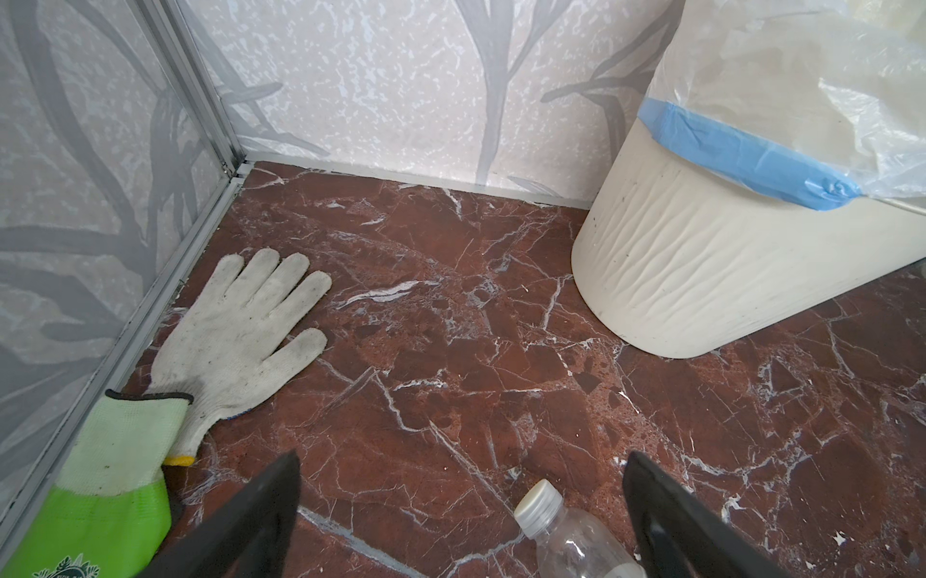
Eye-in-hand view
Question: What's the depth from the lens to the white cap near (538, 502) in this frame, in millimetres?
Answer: 259mm

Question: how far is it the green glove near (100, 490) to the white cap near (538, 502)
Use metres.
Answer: 0.336m

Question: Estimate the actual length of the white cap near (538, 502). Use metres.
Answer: 0.040m

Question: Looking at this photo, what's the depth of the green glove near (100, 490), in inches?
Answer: 9.7in

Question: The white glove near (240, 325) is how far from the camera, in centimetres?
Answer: 33.6cm

